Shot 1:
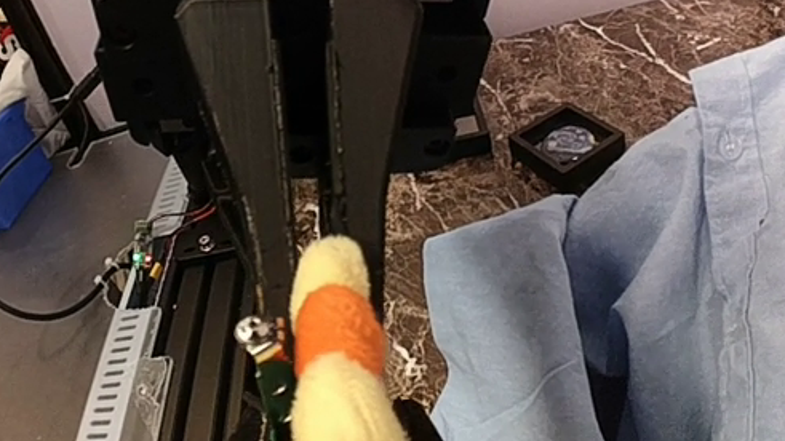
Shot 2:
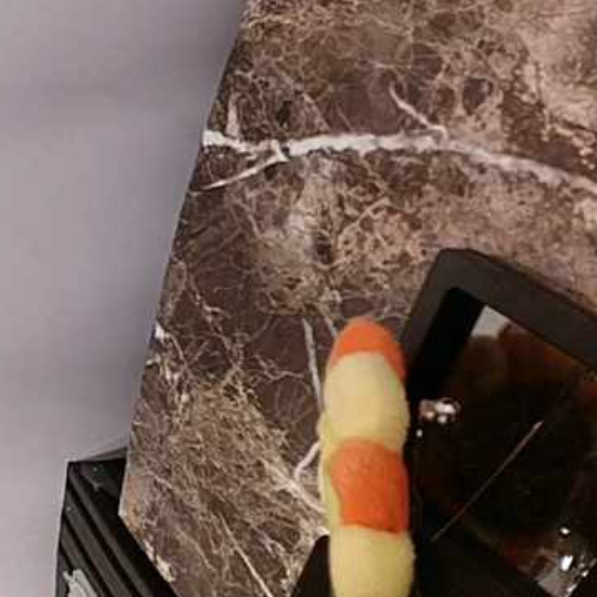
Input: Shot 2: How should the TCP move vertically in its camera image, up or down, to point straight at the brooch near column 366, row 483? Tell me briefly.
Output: Nudge it up.
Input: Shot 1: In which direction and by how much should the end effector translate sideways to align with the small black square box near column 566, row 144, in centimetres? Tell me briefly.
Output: 17.9 cm to the right.
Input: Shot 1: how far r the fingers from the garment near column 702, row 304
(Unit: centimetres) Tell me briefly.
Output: Looks like 18.8 cm.
